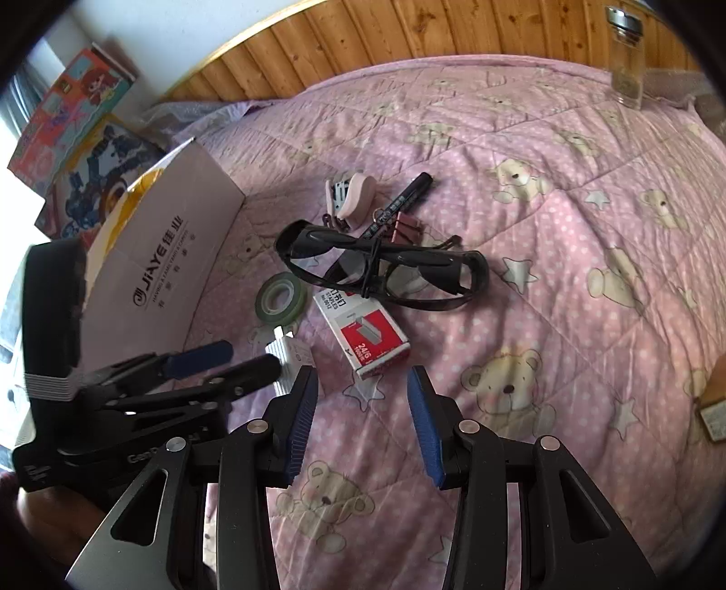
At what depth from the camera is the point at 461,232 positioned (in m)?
0.20

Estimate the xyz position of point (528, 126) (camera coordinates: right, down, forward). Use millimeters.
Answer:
(194, -200, 232)

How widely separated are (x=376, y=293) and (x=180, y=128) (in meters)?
0.88

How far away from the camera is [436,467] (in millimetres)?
68

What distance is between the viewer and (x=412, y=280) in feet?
0.65

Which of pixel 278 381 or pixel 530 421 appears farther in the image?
pixel 278 381

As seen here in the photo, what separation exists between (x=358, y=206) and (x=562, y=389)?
0.21m

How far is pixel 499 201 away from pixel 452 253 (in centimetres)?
8.1

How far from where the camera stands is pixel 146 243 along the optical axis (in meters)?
0.21

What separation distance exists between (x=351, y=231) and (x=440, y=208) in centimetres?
8.0

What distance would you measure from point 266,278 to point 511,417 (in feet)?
0.76

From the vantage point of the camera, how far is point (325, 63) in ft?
1.48

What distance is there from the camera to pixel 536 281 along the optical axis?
0.16 m

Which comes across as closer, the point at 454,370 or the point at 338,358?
the point at 454,370

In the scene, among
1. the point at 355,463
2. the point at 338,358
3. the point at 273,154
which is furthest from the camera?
the point at 273,154

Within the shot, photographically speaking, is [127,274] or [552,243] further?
[127,274]

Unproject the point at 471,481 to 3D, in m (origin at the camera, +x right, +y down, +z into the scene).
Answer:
(0.028, 0.045, 0.055)

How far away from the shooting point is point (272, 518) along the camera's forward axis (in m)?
0.15

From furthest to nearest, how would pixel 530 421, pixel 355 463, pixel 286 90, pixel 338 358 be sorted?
pixel 286 90, pixel 338 358, pixel 355 463, pixel 530 421

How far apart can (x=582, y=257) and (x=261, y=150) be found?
485 mm

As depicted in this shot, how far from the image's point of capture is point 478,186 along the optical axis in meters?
0.21

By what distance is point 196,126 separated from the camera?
57.5cm

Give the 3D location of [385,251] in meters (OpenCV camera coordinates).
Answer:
(0.017, -0.032, 0.180)
